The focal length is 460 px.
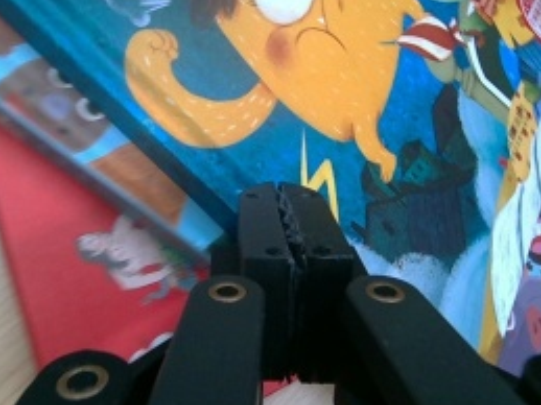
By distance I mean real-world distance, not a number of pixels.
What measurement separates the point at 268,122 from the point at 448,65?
10.3cm

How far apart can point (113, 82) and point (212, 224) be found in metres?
0.041

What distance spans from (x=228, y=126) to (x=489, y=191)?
11.4 cm

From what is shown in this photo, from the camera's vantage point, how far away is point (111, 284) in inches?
4.12

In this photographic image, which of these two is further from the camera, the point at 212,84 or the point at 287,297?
the point at 212,84

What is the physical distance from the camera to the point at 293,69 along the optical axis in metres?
0.136

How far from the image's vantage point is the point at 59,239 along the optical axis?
0.101 m

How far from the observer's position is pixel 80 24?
0.105 m

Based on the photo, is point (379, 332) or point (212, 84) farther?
point (212, 84)

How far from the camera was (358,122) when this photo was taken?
0.142 meters

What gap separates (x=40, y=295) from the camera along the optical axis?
96mm

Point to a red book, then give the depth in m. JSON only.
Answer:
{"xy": [49, 278], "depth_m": 0.098}

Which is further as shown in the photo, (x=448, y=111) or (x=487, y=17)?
(x=487, y=17)

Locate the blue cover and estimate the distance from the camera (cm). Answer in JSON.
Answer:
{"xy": [333, 80], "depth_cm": 14.0}

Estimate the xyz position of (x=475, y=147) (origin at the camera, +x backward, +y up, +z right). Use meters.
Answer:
(-0.179, 0.021, 0.077)

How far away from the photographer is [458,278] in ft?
0.492

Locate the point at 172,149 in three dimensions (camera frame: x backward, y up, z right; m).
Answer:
(-0.109, 0.013, -0.024)

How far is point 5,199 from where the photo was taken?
0.321ft

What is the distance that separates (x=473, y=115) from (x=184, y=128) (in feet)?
0.405
